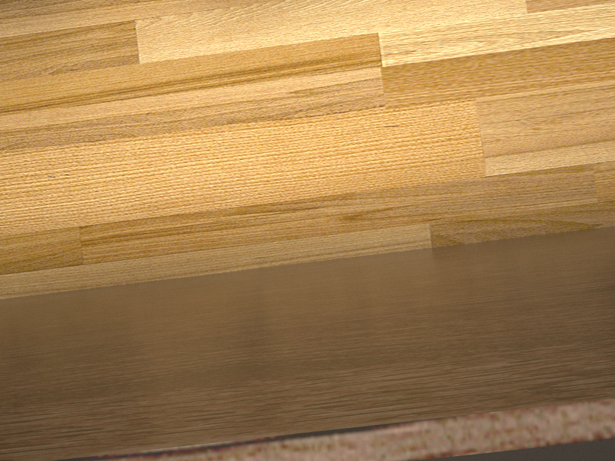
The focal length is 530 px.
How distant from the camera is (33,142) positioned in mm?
1273

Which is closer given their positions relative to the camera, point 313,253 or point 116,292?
point 116,292

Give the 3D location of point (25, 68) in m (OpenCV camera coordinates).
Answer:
(-0.68, -0.33, 1.28)

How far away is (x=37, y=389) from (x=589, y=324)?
431 millimetres

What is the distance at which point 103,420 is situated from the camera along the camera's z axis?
325mm

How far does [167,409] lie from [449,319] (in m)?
0.27

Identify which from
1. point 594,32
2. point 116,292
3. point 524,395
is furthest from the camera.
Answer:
point 594,32

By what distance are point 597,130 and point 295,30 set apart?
2.43 feet

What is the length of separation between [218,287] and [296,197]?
1.21 ft

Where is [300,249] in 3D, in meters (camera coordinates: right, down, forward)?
(-0.02, 0.10, 1.25)

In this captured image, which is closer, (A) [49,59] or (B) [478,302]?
(B) [478,302]

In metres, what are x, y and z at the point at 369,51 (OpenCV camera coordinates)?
(0.14, -0.37, 1.25)

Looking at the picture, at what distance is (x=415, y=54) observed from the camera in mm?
1249

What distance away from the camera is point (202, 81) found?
4.14ft

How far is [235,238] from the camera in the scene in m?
1.26

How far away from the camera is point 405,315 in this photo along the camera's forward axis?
525mm

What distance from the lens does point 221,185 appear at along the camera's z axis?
1259mm

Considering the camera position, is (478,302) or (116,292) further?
(116,292)

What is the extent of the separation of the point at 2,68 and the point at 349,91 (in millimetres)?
834

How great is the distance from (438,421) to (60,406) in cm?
25

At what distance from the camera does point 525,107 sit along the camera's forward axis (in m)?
1.24

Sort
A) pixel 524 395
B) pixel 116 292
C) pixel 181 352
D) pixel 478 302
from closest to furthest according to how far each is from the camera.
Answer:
pixel 524 395, pixel 181 352, pixel 478 302, pixel 116 292

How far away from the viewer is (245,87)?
1.26 meters
